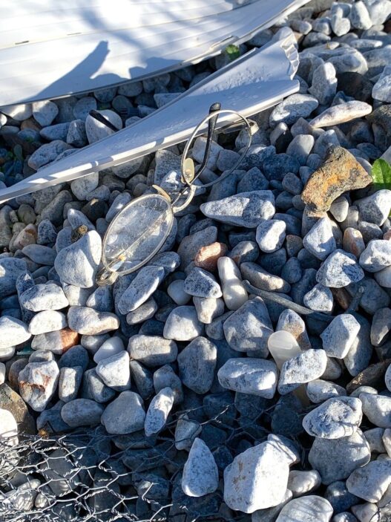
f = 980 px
### Work out how far the eyeglasses seen at (159,206) is from the camera's viewpoint. I need it in mm.
581

### Edge to edge, how wide is the white plastic piece seen at (283,347)? I need it in mm.
20

### Roughly how long would you say the round lens seen at (137,233) is? I need it in mm.
54

